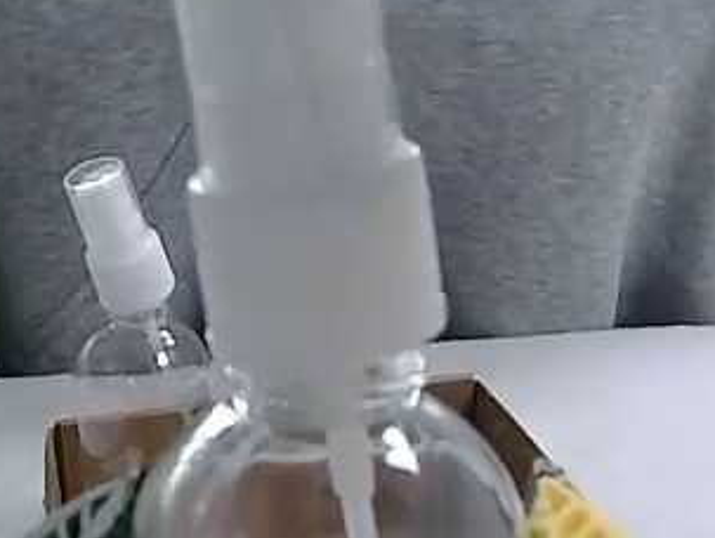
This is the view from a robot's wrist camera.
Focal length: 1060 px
Estimate depth: the spot at (392, 383).
Approx. 100 mm.
Between the spot at (149, 385) and the spot at (532, 192), which is further from where the shot was taken?
The spot at (532, 192).
what depth is the spot at (501, 67) at
Approx. 466 mm.
How far back from the lens is the spot at (576, 444)?
Approx. 445 mm.
If you measured from the camera, would the spot at (8, 340) or the spot at (114, 305) be closer?
The spot at (114, 305).
